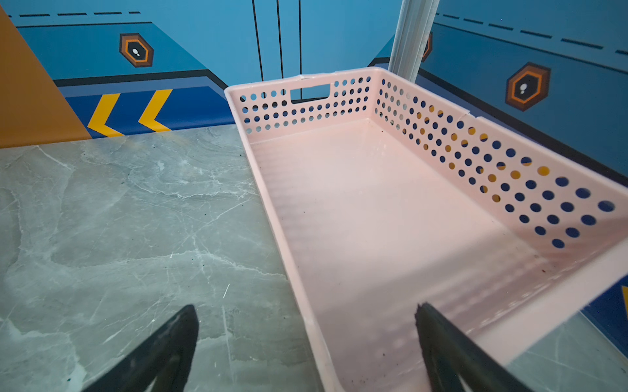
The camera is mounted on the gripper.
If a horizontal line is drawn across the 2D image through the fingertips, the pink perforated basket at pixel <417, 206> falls above it.
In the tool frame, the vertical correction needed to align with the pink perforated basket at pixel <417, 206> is 0.042 meters down.
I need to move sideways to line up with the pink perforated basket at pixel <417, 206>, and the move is 0.128 meters right.
